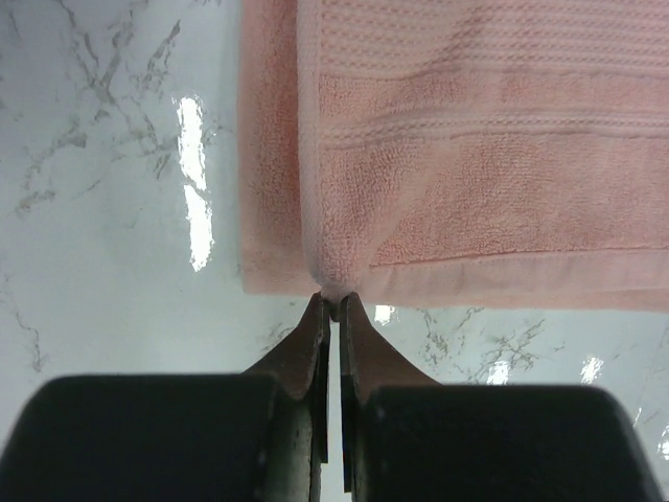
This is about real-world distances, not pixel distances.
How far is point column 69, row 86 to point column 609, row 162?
About 20.9 cm apart.

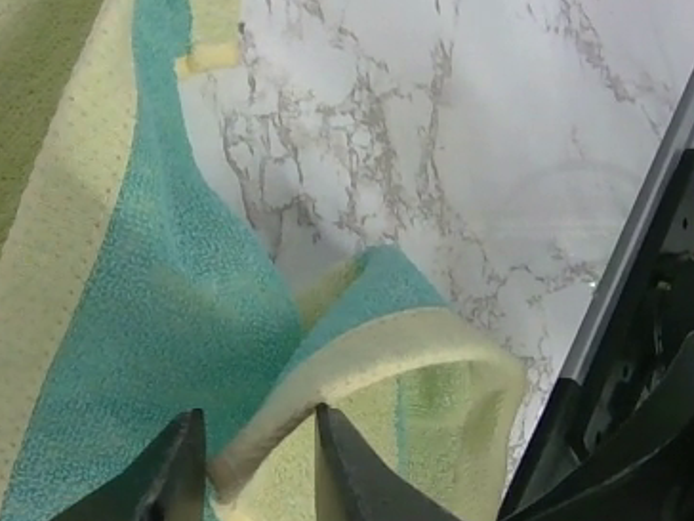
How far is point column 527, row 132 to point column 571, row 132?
About 3.9 cm apart.

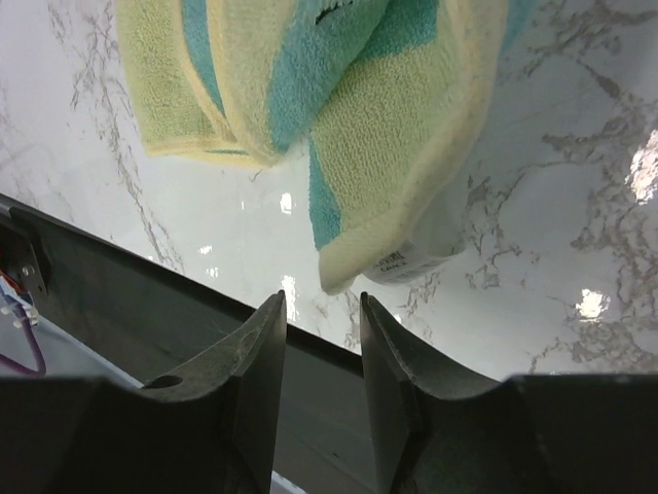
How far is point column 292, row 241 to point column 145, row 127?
About 8.9 cm apart.

